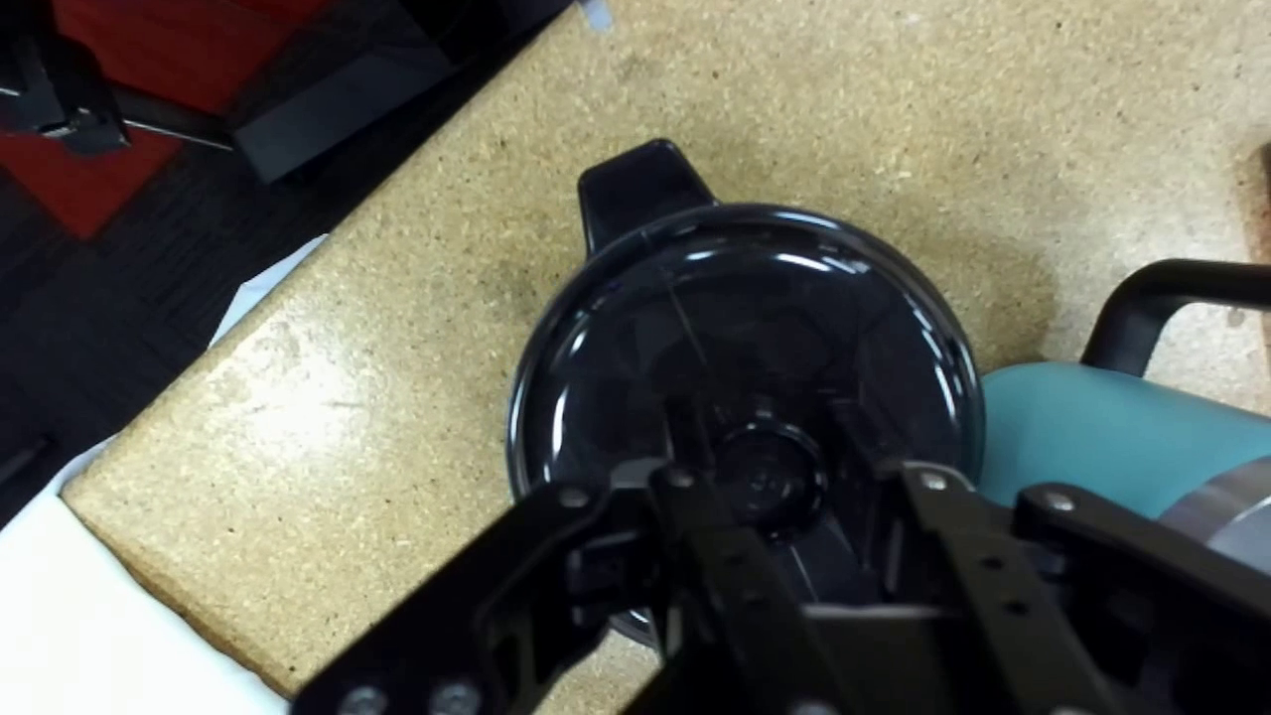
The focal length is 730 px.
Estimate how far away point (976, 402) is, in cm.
18.0
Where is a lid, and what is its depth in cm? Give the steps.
Position in the image: (748, 351)
Endpoints: (548, 311), (977, 466)
Apparent size = √((977 − 548)² + (466 − 311)²) = 456 px
True size ≈ 11.3 cm
Distance from the camera = focal length × true size ÷ apparent size = 730 × 11.3 ÷ 456 = 18.1 cm
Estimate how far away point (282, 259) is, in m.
0.988
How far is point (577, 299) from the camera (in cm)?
17.5
